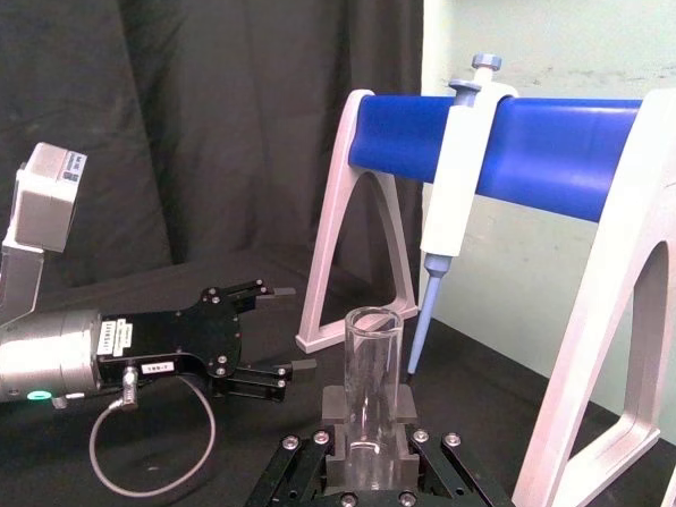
**Question:** Would the spot at pixel (490, 62) be more than 49 centimetres from the camera in this shot? Write 1 for yes and 0 for no.
**Answer:** 0

**Question:** The spot at pixel (588, 36) — depth? Reply in plain English.
**Answer:** Around 62.4 centimetres.

**Question:** Which is the far one, the spot at pixel (419, 438) or the spot at pixel (231, 344)? Reply in plain English.
**Answer:** the spot at pixel (231, 344)

**Question:** The spot at pixel (231, 344) and the spot at pixel (265, 167): distance? Reply in plain English.
**Answer:** Roughly 50.9 centimetres.

**Question:** Checking: how far is the spot at pixel (288, 100) from the spot at pixel (588, 36)? Reply in plain English.
**Answer:** Around 45.3 centimetres, point to point.

